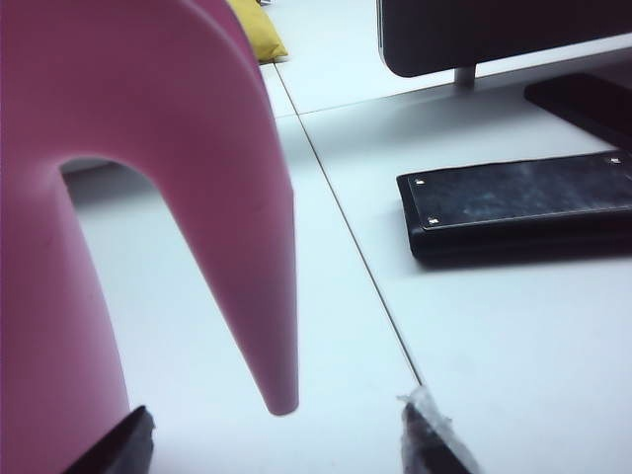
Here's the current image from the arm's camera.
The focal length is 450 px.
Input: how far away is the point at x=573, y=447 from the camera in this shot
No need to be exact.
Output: Roughly 20 centimeters from the viewpoint.
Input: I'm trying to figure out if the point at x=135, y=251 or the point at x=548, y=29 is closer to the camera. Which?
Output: The point at x=135, y=251.
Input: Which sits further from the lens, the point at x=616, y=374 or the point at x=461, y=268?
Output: It would be the point at x=461, y=268.
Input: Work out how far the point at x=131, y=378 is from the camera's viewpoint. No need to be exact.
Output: 26 centimeters, roughly.
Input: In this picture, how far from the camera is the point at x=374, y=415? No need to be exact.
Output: Estimated at 22 centimeters.
